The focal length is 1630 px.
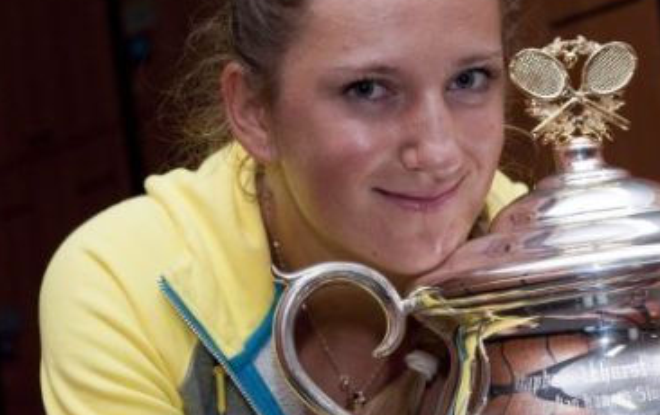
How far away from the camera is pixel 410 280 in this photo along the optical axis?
110 cm

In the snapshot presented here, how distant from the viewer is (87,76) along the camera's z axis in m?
4.64

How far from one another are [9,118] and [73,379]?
163 inches

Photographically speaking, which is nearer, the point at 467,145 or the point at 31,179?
the point at 467,145

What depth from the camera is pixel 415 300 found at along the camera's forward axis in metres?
0.80

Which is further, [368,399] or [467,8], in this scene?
[368,399]

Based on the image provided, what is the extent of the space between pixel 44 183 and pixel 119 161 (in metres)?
0.48

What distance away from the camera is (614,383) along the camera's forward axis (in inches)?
30.1

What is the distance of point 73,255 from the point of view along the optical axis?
1094 mm

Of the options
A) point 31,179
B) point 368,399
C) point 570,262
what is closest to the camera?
point 570,262

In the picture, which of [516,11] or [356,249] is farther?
[516,11]

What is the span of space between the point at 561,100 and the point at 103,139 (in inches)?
149

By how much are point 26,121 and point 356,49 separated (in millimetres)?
4142

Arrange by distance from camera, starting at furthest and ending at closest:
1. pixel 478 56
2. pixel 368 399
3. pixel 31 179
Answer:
pixel 31 179 → pixel 368 399 → pixel 478 56

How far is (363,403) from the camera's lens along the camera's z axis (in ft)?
3.71

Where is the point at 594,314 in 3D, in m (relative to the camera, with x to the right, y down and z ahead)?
(0.13, 0.05, 0.77)

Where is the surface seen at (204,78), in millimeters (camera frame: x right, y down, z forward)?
(-96, -99, 1274)

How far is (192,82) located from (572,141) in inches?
21.5

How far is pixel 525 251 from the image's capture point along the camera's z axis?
0.77 m

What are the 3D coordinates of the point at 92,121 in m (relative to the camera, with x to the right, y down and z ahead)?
(-0.65, -0.24, 4.62)

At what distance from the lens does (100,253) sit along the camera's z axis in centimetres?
109

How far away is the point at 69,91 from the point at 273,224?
3.64 meters

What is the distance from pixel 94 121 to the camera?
4.61 metres
